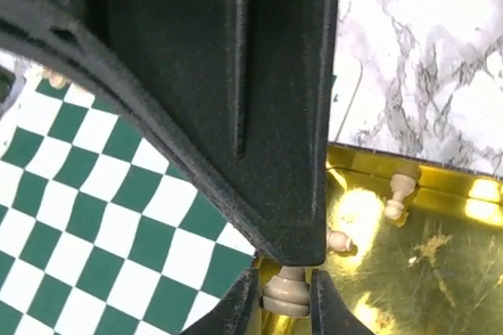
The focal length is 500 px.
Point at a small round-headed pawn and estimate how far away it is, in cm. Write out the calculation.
Location: (287, 287)
Endpoints: (285, 267), (285, 315)
Span in the image = 315 − 267 = 48 px
Actual span ≈ 1.3 cm
Distance from the camera = focal length × actual span / span in the image = 500 × 1.3 / 48 = 13.5 cm
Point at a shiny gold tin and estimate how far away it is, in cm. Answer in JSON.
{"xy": [458, 278], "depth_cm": 29.7}
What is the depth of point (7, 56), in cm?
51.4
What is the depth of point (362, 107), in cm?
35.7
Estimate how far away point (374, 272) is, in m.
0.316
